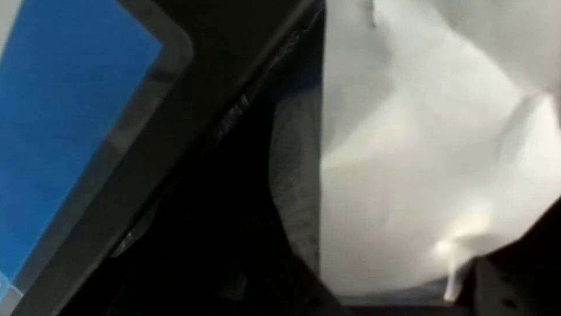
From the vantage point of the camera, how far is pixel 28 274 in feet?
0.542

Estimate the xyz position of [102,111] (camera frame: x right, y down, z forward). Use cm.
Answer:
(-5.1, -1.3, 11.9)

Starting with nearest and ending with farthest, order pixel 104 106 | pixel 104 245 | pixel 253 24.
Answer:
1. pixel 253 24
2. pixel 104 106
3. pixel 104 245

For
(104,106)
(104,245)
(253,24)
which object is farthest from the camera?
(104,245)

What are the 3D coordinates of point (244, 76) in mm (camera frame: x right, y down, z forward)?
(-9, -20, 102)

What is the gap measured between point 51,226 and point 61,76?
60 millimetres

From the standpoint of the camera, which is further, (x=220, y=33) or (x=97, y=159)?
(x=97, y=159)

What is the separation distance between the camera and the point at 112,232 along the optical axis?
141 mm

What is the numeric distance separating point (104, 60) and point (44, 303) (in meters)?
0.116

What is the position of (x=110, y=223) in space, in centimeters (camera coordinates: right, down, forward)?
(-5.6, 2.2, 13.9)

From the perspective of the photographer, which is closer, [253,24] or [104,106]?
[253,24]

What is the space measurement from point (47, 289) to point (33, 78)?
91mm

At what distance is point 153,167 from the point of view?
0.123 metres

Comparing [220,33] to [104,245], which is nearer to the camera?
[220,33]

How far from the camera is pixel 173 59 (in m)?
0.106

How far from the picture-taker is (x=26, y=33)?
0.114 metres

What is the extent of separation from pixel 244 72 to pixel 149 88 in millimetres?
28

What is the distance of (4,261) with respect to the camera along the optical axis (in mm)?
166

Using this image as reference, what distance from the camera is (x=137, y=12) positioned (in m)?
0.102

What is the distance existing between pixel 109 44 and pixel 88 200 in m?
0.055

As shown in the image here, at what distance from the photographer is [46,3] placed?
0.354ft

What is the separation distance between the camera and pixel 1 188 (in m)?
0.146
